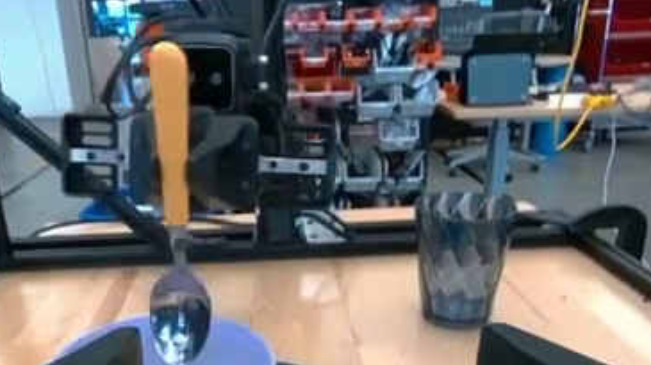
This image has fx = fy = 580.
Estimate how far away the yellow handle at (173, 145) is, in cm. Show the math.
Physical size: about 9.5 cm
Edge pixels: (166, 43), (179, 226)
Size in the image = sqrt((179 - 166)^2 + (226 - 43)^2) = 183 px
Distance from the camera = focal length * physical size / size in the image = 580 * 9.5 / 183 = 30.1 cm
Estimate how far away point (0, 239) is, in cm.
71.5
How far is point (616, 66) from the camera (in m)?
3.75
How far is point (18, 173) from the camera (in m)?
3.92
